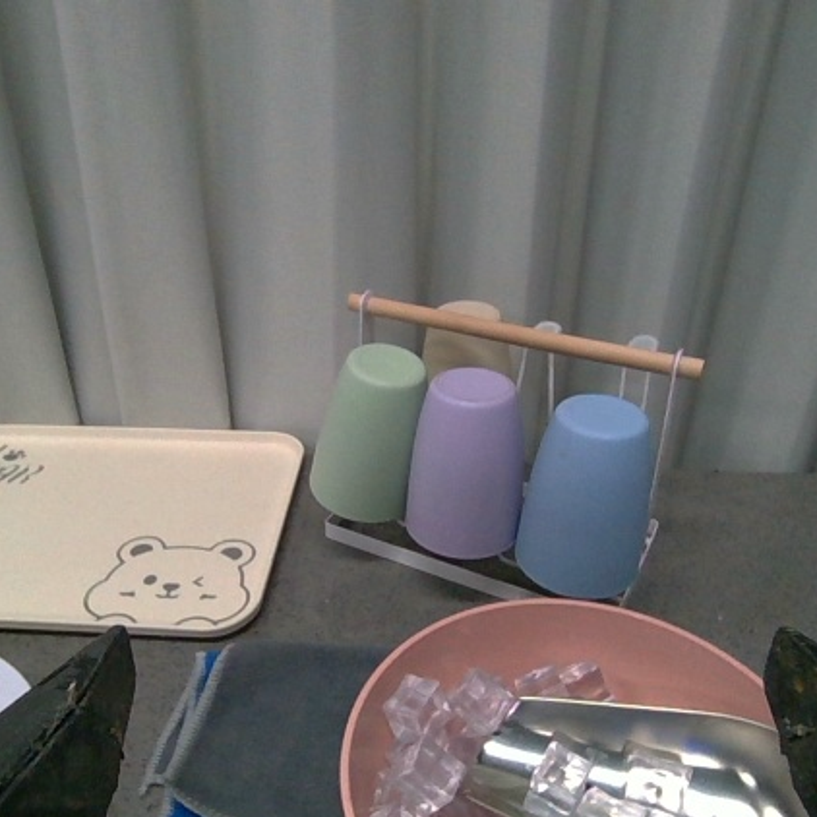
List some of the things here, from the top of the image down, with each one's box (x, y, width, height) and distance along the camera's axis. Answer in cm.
- cup drying rack: [325, 290, 380, 310], 54.3 cm
- beige cup: [422, 300, 93, 79], 57.8 cm
- green cup: [310, 343, 116, 180], 51.2 cm
- purple cup: [405, 368, 120, 192], 46.7 cm
- blue cup: [515, 395, 139, 205], 44.2 cm
- clear ice cube: [560, 662, 52, 39], 37.8 cm
- clear ice cube: [515, 666, 52, 31], 38.3 cm
- clear ice cube: [449, 668, 68, 70], 36.0 cm
- clear ice cube: [383, 674, 64, 67], 35.6 cm
- clear ice cube: [623, 743, 70, 70], 31.2 cm

